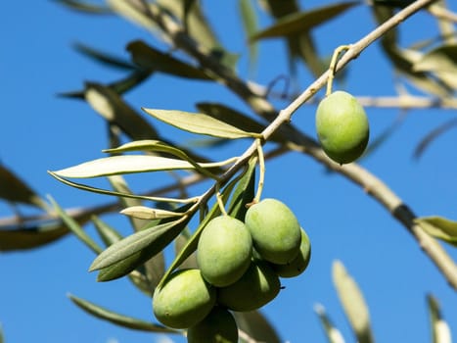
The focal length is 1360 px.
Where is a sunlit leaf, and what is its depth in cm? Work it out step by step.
Location: (126, 167)
Edges: (52, 172), (222, 163)
Apparent size = √((222 − 52)² + (172 − 163)²) = 170 px
True size ≈ 5.8 cm
Distance = focal length × true size / apparent size = 1360 × 5.8 / 170 = 46.4 cm
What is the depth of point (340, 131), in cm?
44.7
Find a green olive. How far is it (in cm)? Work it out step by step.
Location: (342, 126)
Edges: (336, 91), (348, 162)
Apparent size = √((348 − 336)² + (162 − 91)²) = 72 px
True size ≈ 2.4 cm
Distance = focal length × true size / apparent size = 1360 × 2.4 / 72 = 45.3 cm
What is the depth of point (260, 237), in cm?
44.8
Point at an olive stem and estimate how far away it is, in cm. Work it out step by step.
Location: (260, 171)
Edges: (257, 202), (260, 141)
Apparent size = √((260 − 257)² + (202 − 141)²) = 61 px
True size ≈ 2.1 cm
Distance = focal length × true size / apparent size = 1360 × 2.1 / 61 = 46.8 cm
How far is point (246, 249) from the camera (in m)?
0.438
